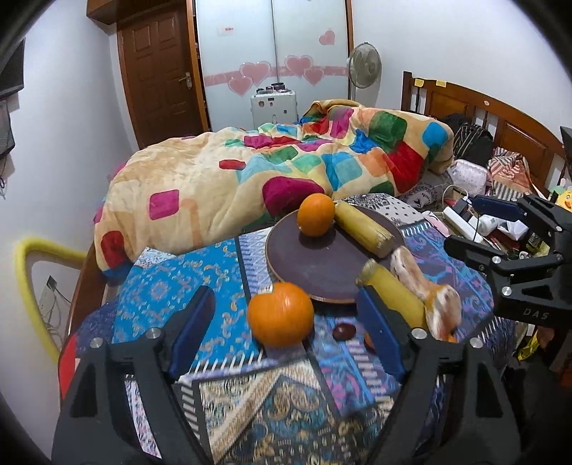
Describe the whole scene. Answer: A bedroom is seen from above a bed covered with a patterned sheet, with a dark round plate and several pieces of produce on it. A bright, multicoloured blanket is heaped behind them, and a brown door and a cabinet decorated with pink hearts stand at the back. Black gripper parts are visible along the edges of the view.
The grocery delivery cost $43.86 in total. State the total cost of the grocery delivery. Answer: The grocery delivery cost $43.86.
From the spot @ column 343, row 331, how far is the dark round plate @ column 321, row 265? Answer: I'd say 10 centimeters.
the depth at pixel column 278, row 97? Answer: It's about 148 centimeters away.
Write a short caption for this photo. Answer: Produce and a plate on a patterned bed
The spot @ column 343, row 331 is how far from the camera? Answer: Roughly 20 centimeters.
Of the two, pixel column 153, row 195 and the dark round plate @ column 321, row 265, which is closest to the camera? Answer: The dark round plate @ column 321, row 265.
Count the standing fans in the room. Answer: There is one fan, near the back wall.
